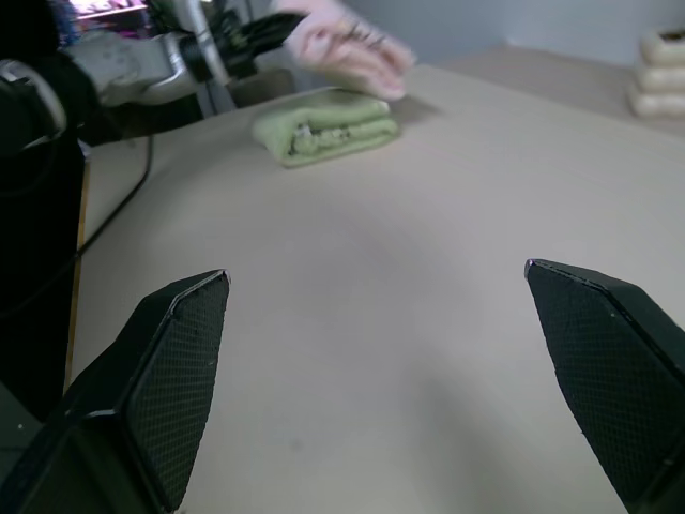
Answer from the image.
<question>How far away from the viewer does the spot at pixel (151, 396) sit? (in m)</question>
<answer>0.061 m.</answer>
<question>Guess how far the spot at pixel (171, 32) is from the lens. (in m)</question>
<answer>0.440 m.</answer>
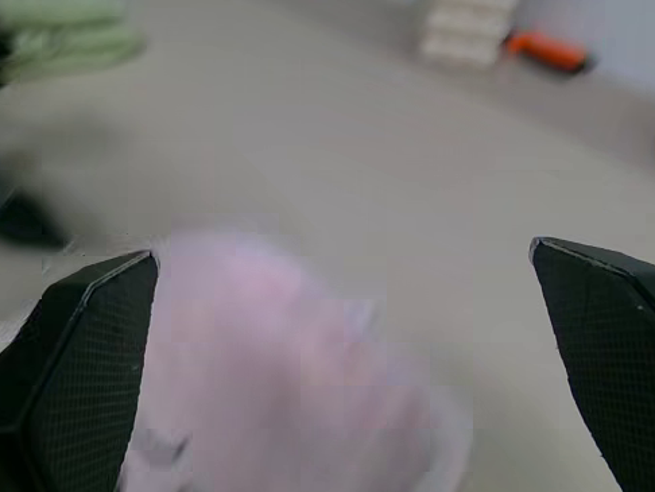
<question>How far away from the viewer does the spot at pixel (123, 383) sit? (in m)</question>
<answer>0.081 m.</answer>
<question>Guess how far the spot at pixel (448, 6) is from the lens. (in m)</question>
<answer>0.521 m.</answer>
